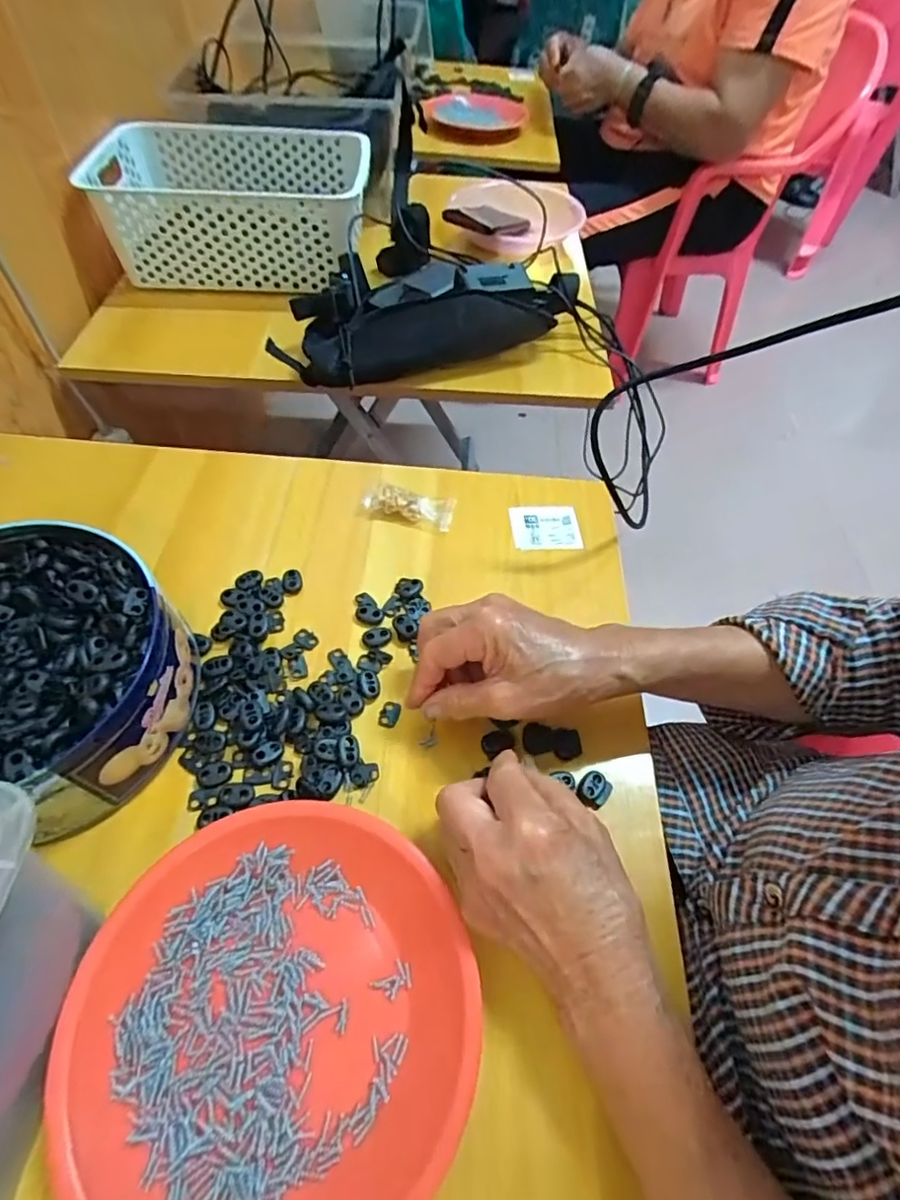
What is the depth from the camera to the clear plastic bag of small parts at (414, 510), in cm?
50.4
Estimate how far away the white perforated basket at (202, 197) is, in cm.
72.0
